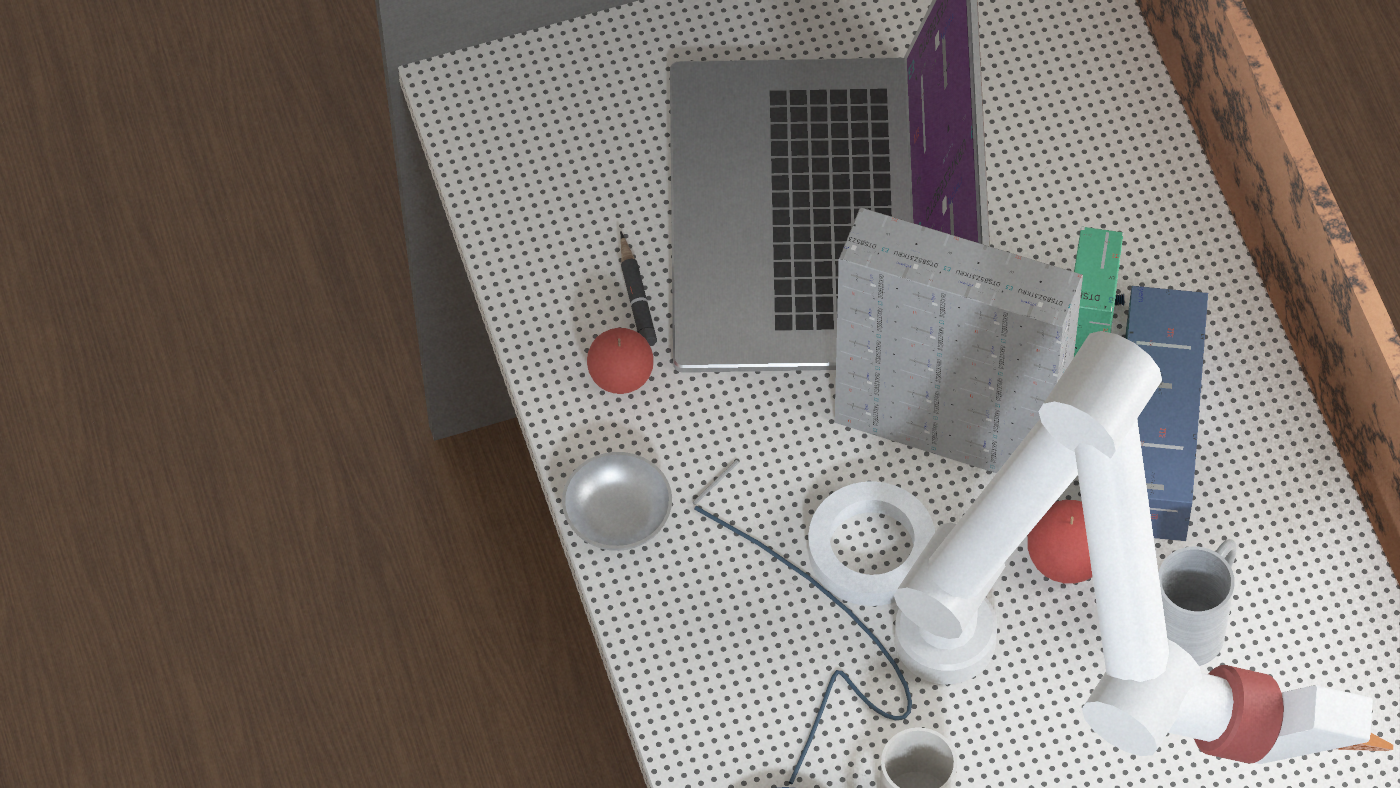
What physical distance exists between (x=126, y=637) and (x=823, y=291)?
104.0cm

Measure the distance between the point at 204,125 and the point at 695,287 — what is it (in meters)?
1.14

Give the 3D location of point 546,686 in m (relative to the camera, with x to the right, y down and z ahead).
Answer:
(-0.162, 0.309, 4.972)

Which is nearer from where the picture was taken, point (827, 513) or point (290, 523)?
point (827, 513)

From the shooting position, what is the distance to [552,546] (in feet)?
16.58

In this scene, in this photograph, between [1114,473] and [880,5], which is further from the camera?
[880,5]

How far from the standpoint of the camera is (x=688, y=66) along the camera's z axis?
4.47 m

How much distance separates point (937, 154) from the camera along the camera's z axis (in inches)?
169.96

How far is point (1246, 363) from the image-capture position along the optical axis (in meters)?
4.32

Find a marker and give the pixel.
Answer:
(636, 293)

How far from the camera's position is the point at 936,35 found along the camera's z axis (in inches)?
171.93

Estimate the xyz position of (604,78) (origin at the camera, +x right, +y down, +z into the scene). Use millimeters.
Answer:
(-91, -300, 4484)

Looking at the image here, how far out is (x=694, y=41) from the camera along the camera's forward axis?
14.776ft

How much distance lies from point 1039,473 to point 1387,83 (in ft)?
5.55

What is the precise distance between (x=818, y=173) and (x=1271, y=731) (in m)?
0.87

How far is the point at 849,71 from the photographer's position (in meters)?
4.47

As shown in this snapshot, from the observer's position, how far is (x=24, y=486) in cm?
509.9

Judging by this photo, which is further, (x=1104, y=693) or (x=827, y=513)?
(x=827, y=513)
